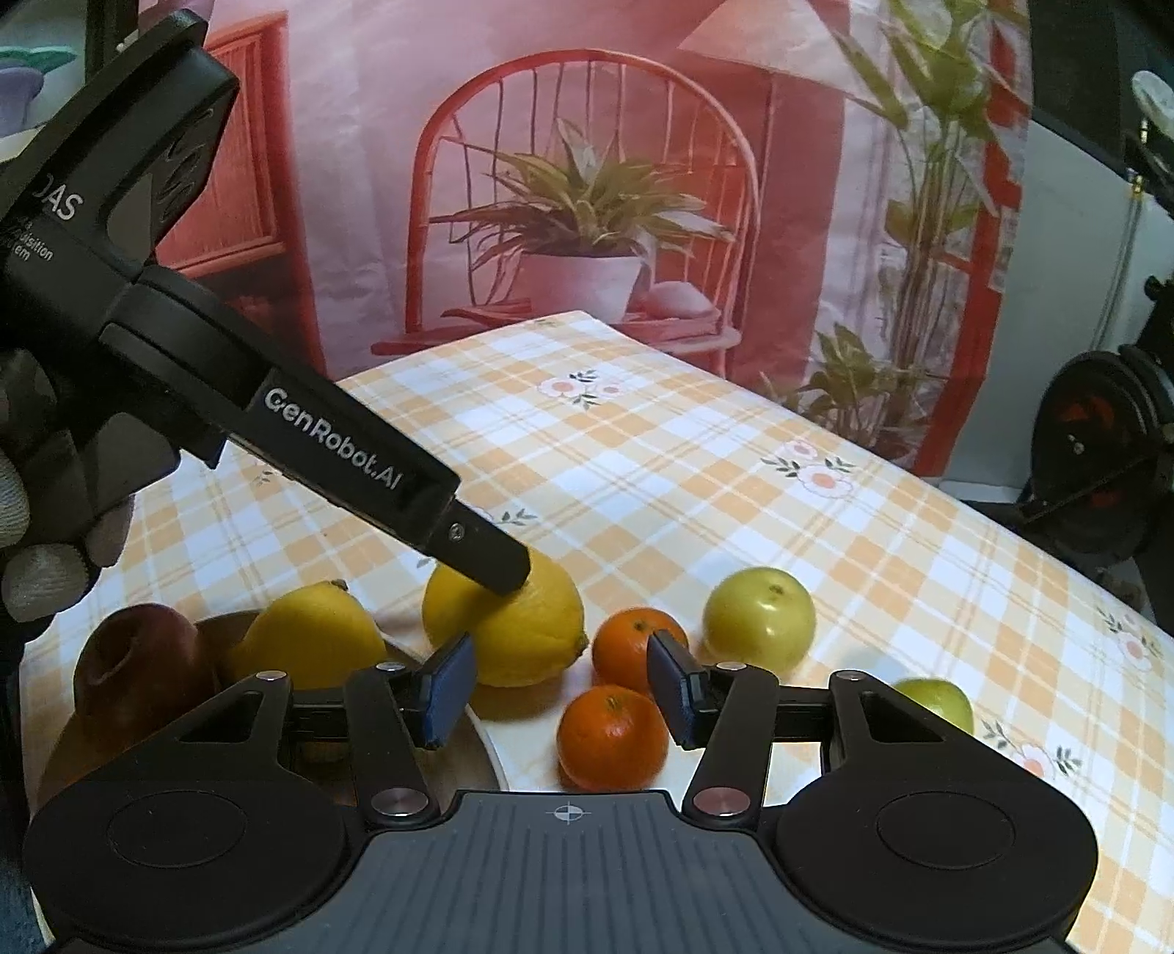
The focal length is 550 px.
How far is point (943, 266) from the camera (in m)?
0.602
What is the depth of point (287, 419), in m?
0.093
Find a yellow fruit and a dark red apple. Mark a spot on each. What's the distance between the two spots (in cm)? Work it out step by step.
Yellow fruit: pixel (527, 637), depth ≈ 18.1 cm
Dark red apple: pixel (144, 671), depth ≈ 14.0 cm
Difference across the image ≈ 13.0 cm
Depth difference = 18.1 − 14.0 = 4.1 cm
Distance = √(difference across the image² + depth difference²) = √(13.0² + 4.1²) = 13.6 cm
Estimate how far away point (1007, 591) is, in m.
0.247
